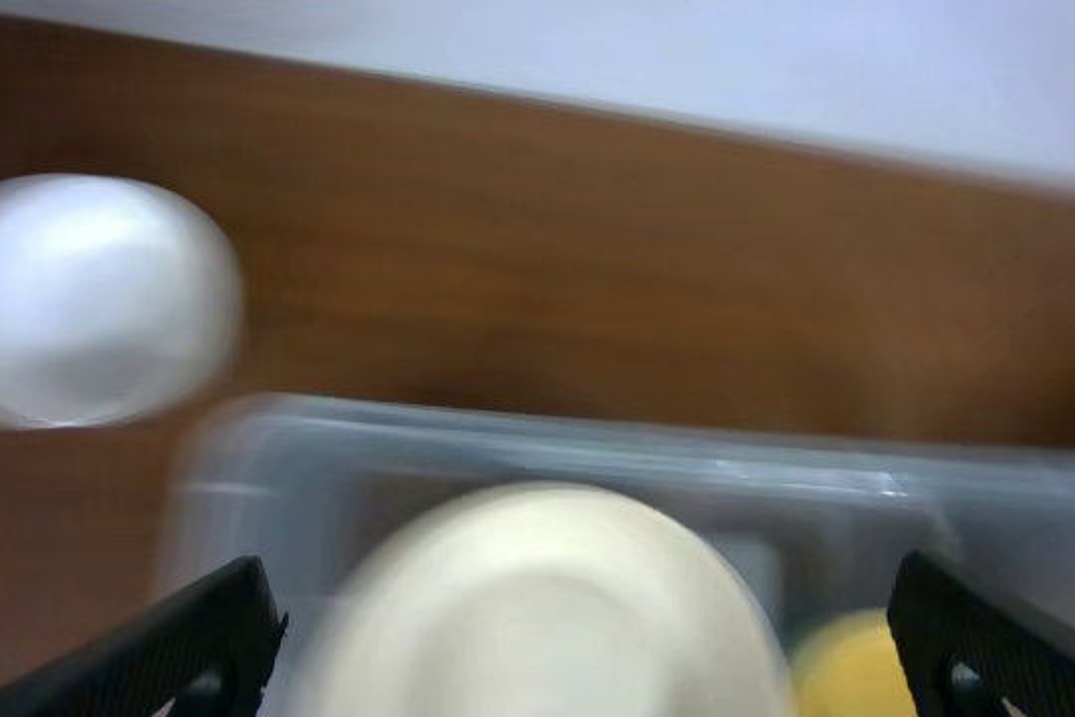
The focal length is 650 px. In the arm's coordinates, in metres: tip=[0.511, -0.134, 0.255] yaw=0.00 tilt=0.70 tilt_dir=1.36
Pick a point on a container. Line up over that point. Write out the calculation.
Container: at (313, 471)
Where the gripper would land: (511, 534)
Offset right in the picture ≈ -0.101 m
Offset up in the picture ≈ 0.029 m
Picture right, in the arm's axes = (cos(yaw), sin(yaw)) = (cos(0.00), sin(0.00)) = (1.000, 0.000)
Picture up, in the arm's axes = (-sin(yaw), cos(yaw)) = (0.000, 1.000)
Move = offset right × picture right + offset up × picture up = -0.101 × (1.000, 0.000) + 0.029 × (0.000, 1.000) = (-0.101, 0.029) m
Goal = tip + move = (0.511, -0.134) + (-0.101, 0.029) = (0.410, -0.105) m
Distance to move = √((-0.101)² + 0.029²) = 0.105 m
Lined up already (within 0.02 m)? 0.105 ≥ 0.02, so no
